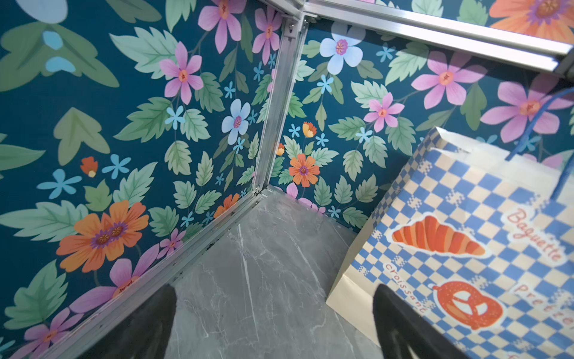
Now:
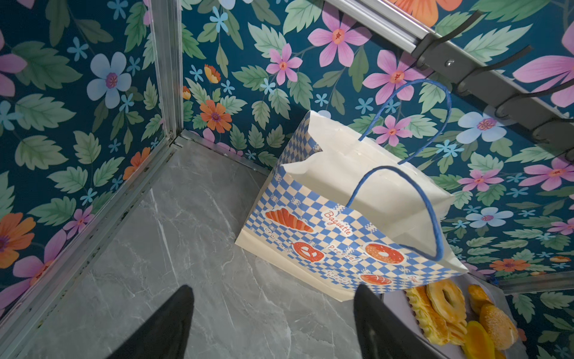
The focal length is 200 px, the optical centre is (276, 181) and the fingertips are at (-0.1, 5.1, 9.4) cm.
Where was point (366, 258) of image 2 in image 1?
out of view
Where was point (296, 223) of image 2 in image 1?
[450, 241]
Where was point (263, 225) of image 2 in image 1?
[384, 258]
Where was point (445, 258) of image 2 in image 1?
out of view
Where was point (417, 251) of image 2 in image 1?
out of view
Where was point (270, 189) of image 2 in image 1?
[407, 190]
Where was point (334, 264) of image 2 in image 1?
[527, 335]
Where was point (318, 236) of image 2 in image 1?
[493, 263]
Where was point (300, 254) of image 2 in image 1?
[450, 312]
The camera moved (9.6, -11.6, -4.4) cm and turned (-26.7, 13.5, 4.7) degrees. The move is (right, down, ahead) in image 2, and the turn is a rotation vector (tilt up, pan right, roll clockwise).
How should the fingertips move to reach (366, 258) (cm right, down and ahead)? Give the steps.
Match in image 1: out of view, so can't triangulate
Depth ~ 28.3 cm
Right of the camera ~ 12.7 cm
Down from the camera ~ 10.2 cm
From the fingertips = (right, down, depth) - fingertips = (12.7, 10.2, 28.3) - (-0.1, 5.1, 9.4) = (12.8, 5.1, 18.9) cm
Would closing now pinch that exact spot? no
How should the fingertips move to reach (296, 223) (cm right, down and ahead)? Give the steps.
Match in image 1: (450, 241)
Lens distortion: small
Corrected for the turn = (450, 241) rotated by (26.7, -13.5, -4.7) degrees = (379, 133)
Disparity in y = 133 - 223 = -90 px
Pixels from centre = 133 - 181 = -48 px
Depth = (focal length * move down - pixels from centre * move ahead) / disparity = (200 * (-11.6) - (-48) * (-4.4)) / (-90) = (-2320 - 211.2) / (-90) = -2531.2 / (-90) = 28.1 cm
Right of the camera ~ 2.8 cm
Down from the camera ~ 5.6 cm
From the fingertips = (right, down, depth) - fingertips = (2.8, 5.6, 28.1) - (-0.1, 5.1, 9.4) = (2.9, 0.5, 18.7) cm
Would closing now pinch that exact spot? no
